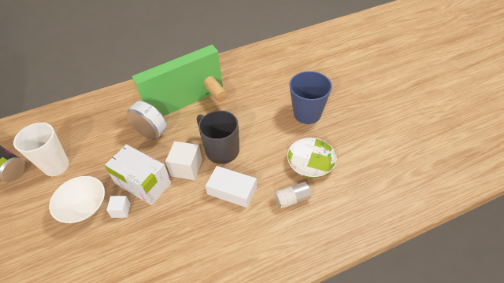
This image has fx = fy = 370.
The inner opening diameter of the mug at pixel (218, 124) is 7.2 centimeters.
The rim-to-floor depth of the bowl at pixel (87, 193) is 3.5 centimeters.
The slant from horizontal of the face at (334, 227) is 0 degrees.
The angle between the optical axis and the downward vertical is 39 degrees.
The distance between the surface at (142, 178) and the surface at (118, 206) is 6.9 centimeters.
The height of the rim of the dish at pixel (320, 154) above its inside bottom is 1.6 centimeters.
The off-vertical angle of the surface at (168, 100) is 0 degrees.
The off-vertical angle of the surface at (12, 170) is 0 degrees.
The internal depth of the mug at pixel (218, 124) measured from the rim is 7.7 centimeters.
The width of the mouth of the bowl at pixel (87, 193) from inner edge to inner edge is 9.3 centimeters.
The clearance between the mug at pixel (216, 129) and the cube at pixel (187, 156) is 0.9 centimeters.
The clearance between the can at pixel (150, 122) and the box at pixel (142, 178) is 6.3 centimeters.
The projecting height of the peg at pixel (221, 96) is 6.0 centimeters.
